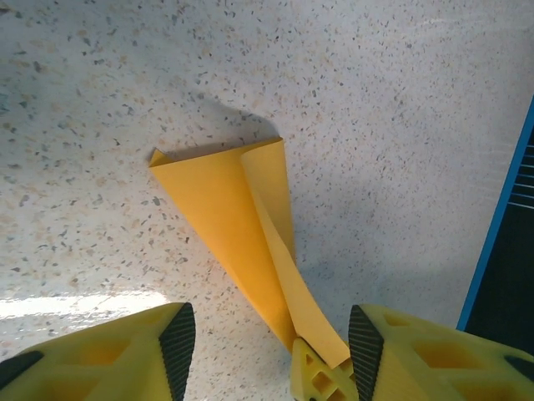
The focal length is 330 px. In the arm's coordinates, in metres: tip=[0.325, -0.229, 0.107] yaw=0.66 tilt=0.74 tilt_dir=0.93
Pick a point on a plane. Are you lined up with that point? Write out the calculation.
Plane: at (238, 221)
Where the gripper would land, going straight down: (144, 226)
Error right in the picture ≈ 0.052 m
Error up in the picture ≈ -0.008 m
Picture right, in the arm's axes = (cos(yaw), sin(yaw)) = (cos(0.66), sin(0.66)) = (0.790, 0.613)
Picture up, in the arm's axes = (-sin(yaw), cos(yaw)) = (-0.613, 0.790)
Move = error right * picture right + error up * picture up = 0.052 * (0.790, 0.613) + (-0.008) * (-0.613, 0.790) = (0.046, 0.026) m
Goal = tip + move = (0.325, -0.229) + (0.046, 0.026) = (0.371, -0.203) m
Length of the move = sqrt(0.046^2 + 0.026^2) = 0.053 m
Lined up (within 0.02 m)? 0.053 >= 0.02, so no
